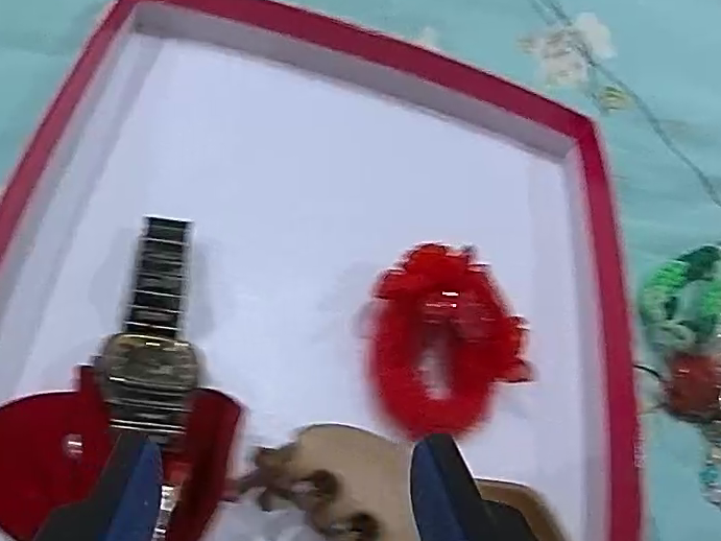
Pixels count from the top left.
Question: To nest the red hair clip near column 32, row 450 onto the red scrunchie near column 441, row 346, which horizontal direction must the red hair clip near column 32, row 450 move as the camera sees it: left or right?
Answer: right

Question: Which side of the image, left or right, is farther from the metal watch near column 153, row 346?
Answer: right

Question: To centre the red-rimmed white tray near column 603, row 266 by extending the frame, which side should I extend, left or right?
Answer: right

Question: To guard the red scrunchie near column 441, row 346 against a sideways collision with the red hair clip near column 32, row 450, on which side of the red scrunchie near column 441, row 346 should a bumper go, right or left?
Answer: left

